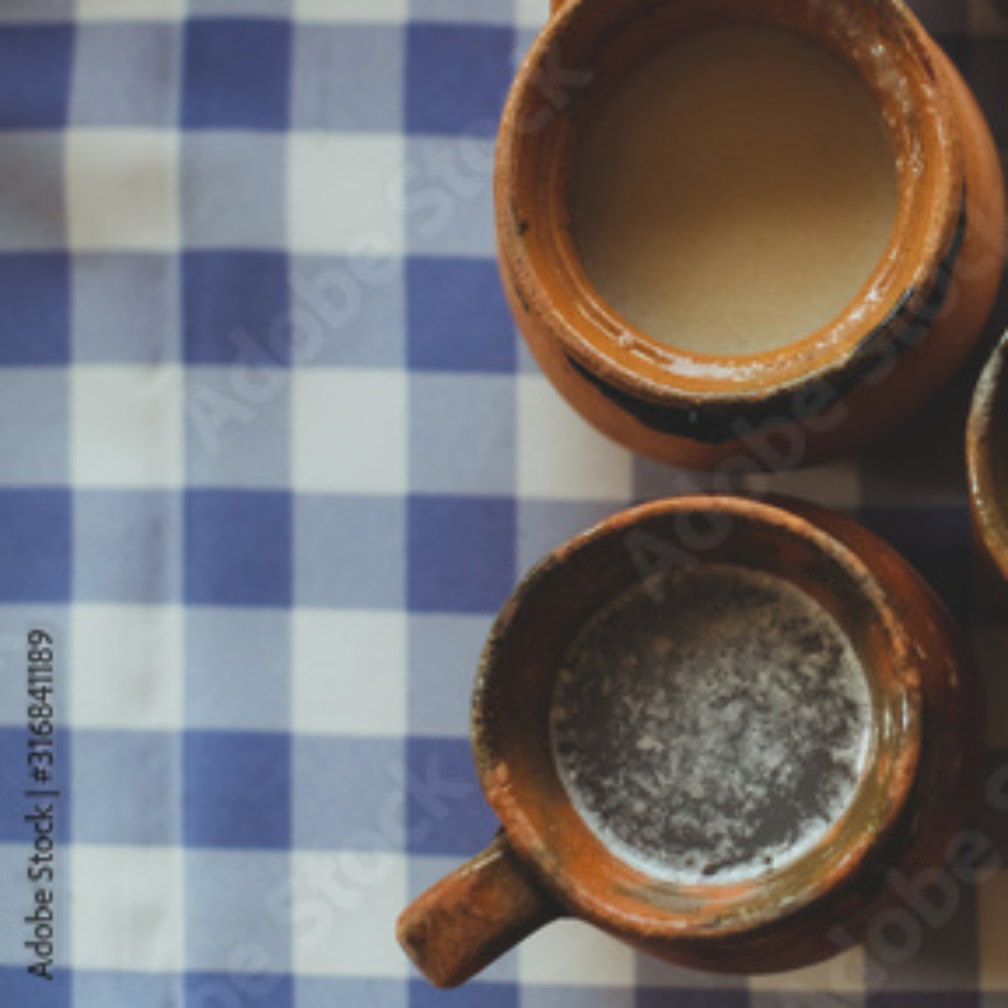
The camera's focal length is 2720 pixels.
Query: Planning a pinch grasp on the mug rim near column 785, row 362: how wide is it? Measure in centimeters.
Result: Roughly 8.8 cm.
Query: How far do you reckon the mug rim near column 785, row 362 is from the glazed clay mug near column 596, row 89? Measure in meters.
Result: Approximately 0.066 m.
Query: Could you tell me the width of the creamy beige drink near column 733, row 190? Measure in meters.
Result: That'd be about 0.064 m.
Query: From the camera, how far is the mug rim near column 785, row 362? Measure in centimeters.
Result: It's 50.1 cm away.
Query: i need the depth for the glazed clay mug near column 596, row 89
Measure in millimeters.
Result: Estimated at 518 mm.
